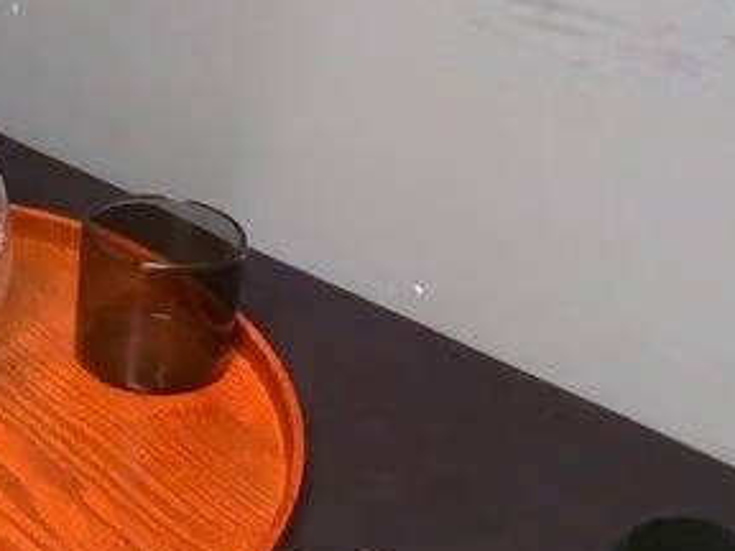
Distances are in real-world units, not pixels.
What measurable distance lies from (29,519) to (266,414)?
114mm

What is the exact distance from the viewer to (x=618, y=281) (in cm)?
47.8

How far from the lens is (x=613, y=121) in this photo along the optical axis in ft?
1.51

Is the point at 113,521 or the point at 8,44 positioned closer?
the point at 113,521

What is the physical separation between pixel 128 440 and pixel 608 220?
0.24 metres

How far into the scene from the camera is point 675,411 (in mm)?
480

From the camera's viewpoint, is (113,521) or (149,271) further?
(149,271)

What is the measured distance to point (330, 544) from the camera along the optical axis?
0.35 m

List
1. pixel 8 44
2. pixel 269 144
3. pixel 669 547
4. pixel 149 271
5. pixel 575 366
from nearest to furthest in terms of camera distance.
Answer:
pixel 669 547 < pixel 149 271 < pixel 575 366 < pixel 269 144 < pixel 8 44

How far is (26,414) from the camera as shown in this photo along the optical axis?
1.244 ft

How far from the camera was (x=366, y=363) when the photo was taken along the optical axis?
0.47 meters

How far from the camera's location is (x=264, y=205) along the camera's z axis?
56.9 cm

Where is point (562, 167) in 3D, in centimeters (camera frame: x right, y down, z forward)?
(8.9, -4.9, 47.7)

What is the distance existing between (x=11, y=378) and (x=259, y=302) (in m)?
0.15

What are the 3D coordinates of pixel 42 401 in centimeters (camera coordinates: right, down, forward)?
(-12.9, 5.0, 38.8)

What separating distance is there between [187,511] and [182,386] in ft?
0.25

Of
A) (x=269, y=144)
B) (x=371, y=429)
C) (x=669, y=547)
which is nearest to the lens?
(x=669, y=547)

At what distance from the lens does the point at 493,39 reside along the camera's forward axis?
478 mm

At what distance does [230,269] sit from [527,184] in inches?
6.37

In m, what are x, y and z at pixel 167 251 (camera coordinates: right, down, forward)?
(-0.086, -0.010, 0.431)

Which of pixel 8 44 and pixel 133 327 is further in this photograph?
pixel 8 44

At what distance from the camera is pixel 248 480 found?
37.0cm

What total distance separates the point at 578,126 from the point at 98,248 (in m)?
0.22
